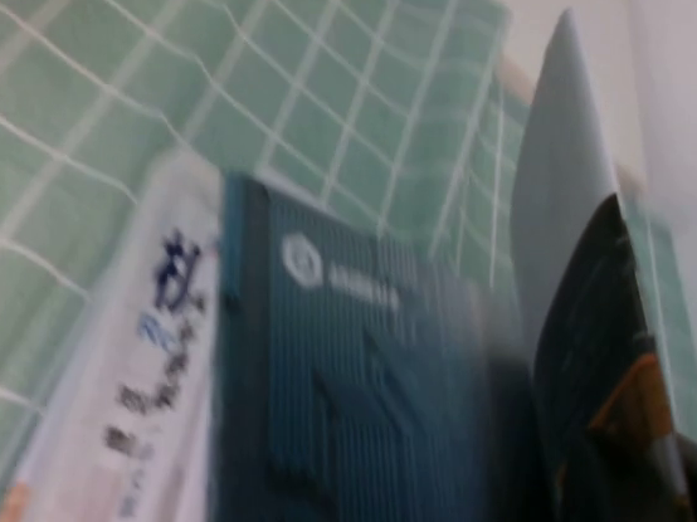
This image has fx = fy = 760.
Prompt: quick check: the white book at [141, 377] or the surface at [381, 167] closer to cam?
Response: The nearer one is the white book at [141, 377].

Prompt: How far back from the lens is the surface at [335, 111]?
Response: It's about 42.9 centimeters away.

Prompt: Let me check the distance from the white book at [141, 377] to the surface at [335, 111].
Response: ~21.2 centimeters

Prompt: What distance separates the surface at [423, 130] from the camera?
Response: Looks like 48.2 centimeters.

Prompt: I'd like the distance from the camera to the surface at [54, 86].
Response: About 30.5 centimeters from the camera.

